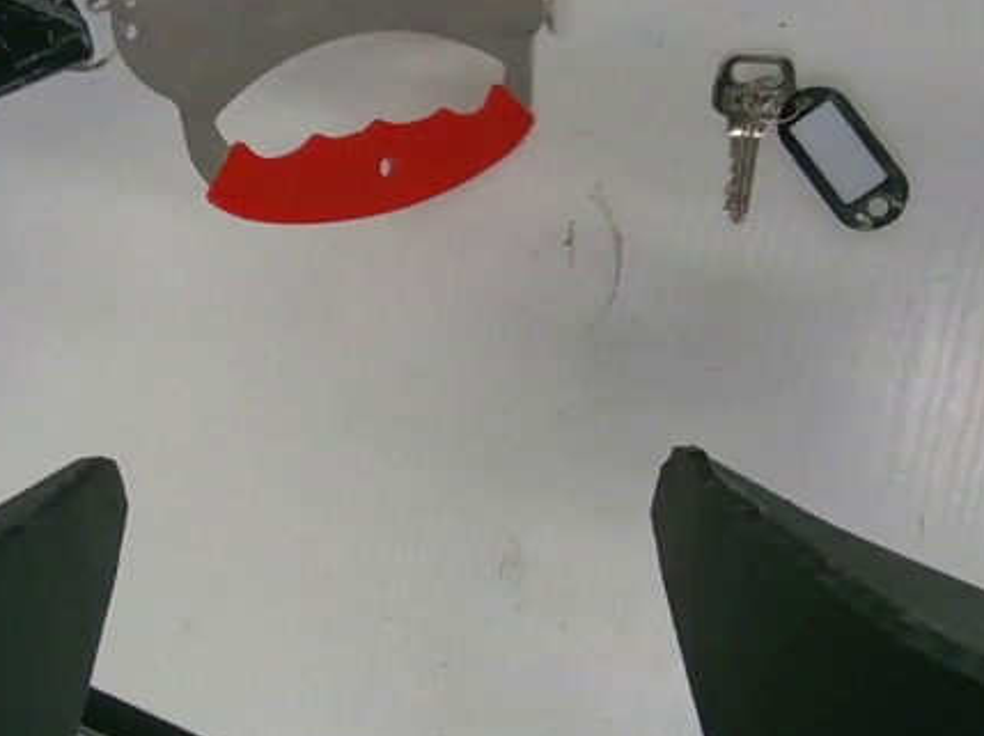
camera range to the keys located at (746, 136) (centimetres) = 31
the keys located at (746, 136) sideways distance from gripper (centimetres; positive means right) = +11
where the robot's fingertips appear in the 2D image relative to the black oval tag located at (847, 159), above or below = below
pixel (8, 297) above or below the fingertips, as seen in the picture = above
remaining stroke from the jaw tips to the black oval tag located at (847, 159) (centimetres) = 16
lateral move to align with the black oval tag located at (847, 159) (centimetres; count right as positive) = +14
